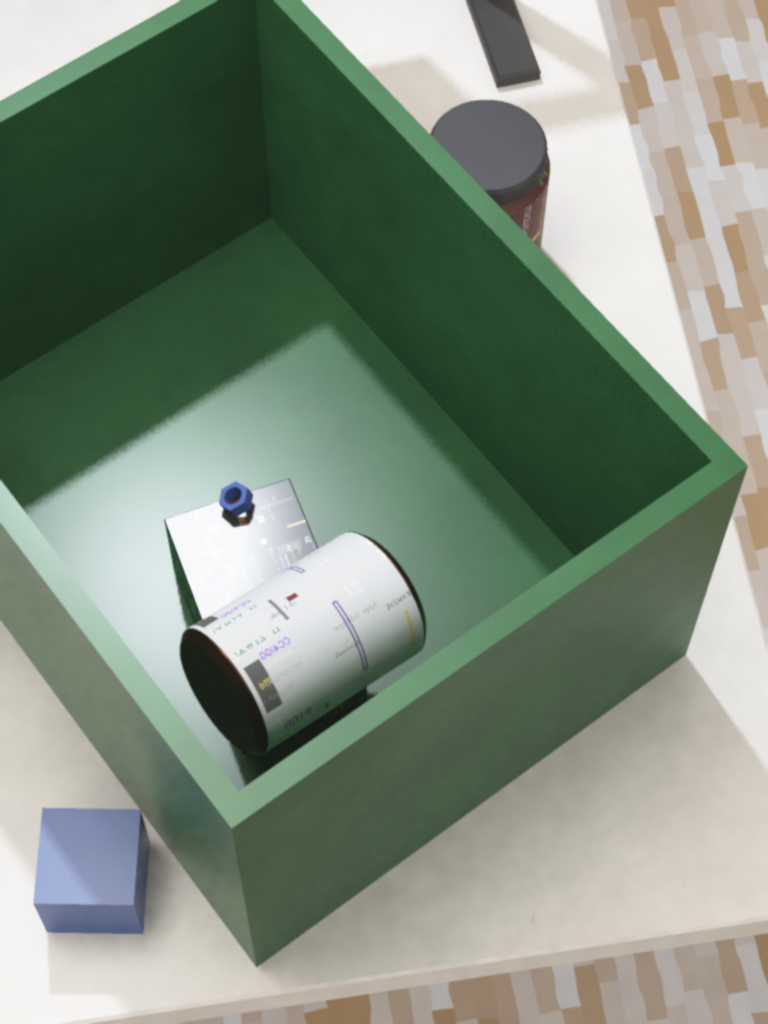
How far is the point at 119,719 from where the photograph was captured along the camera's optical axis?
999mm

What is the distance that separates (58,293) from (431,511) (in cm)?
25.7

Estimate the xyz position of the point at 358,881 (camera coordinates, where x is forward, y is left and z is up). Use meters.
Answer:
(1.090, 0.013, -0.195)

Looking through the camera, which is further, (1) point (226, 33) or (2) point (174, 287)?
(2) point (174, 287)

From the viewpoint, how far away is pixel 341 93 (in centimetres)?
110.8

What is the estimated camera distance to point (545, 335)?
3.482 ft

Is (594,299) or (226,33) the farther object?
(594,299)

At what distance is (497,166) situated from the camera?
3.909ft

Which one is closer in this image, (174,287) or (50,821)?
(50,821)

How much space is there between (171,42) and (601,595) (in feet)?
1.28

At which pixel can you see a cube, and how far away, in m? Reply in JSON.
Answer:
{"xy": [92, 871], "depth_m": 1.060}

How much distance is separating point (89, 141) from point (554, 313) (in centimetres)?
28.6

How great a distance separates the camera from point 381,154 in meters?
1.11

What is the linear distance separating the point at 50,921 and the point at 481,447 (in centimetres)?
37.4

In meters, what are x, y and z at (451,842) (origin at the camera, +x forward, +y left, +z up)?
(1.122, -0.037, -0.180)

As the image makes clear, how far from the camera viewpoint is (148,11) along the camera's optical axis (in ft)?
4.58

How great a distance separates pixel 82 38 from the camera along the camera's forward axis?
1.39m

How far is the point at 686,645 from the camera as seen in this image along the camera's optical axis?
1.16 m
